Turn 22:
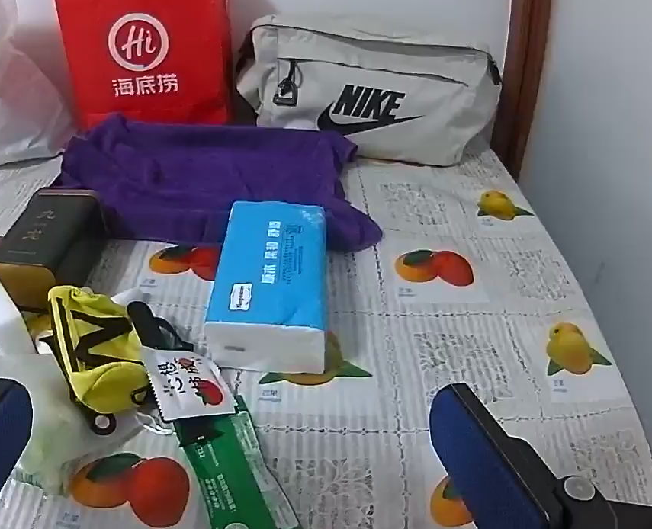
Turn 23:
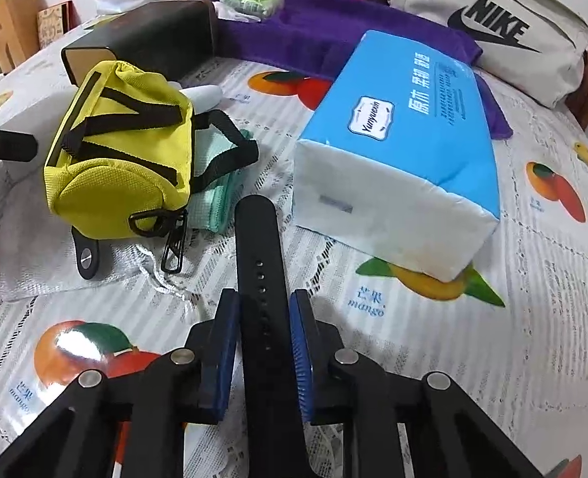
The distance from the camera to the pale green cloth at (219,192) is 6 inches.
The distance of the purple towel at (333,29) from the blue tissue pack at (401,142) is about 12 inches.
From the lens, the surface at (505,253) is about 6 inches away.
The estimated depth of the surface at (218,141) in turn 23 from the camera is 6 inches.
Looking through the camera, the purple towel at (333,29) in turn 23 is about 12 inches away.
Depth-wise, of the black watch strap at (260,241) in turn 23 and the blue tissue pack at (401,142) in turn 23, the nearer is the blue tissue pack.
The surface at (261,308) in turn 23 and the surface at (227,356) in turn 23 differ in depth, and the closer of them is the surface at (227,356) in turn 23.
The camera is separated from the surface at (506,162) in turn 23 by 8 inches.
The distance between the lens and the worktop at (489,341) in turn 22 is 16 inches.
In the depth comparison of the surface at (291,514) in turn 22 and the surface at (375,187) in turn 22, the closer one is the surface at (291,514) in turn 22.
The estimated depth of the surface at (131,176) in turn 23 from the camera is 4 inches.
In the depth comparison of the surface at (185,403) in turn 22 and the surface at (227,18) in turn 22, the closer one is the surface at (185,403) in turn 22.
